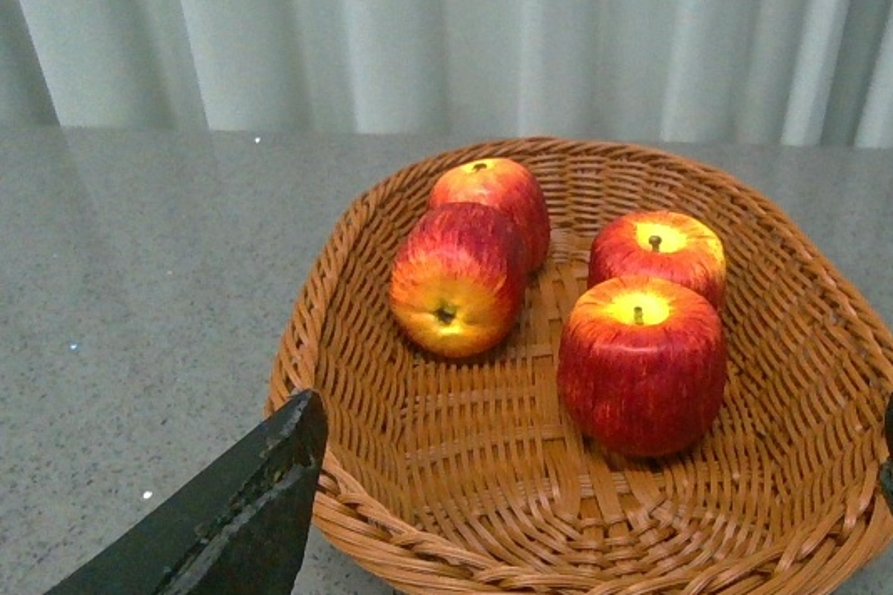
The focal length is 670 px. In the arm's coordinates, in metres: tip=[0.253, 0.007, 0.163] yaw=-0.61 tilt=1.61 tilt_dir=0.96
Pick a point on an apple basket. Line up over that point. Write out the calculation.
Apple basket: at (336, 353)
Going straight down, the gripper lands: below the image
Offset right in the image ≈ -0.087 m
Offset up in the image ≈ 0.143 m
Image right, in the arm's axes = (cos(yaw), sin(yaw)) = (cos(-0.61), sin(-0.61)) = (0.820, -0.573)
Image up, in the arm's axes = (-sin(yaw), cos(yaw)) = (0.573, 0.820)
Move = offset right · image right + offset up · image up = -0.087 · (0.820, -0.573) + 0.143 · (0.573, 0.820) = (0.011, 0.167) m
Goal = tip + move = (0.253, 0.007) + (0.011, 0.167) = (0.264, 0.174) m
Distance to move = √(0.011² + 0.167²) = 0.167 m
Lined up already (within 0.02 m)? 0.167 ≥ 0.02, so no
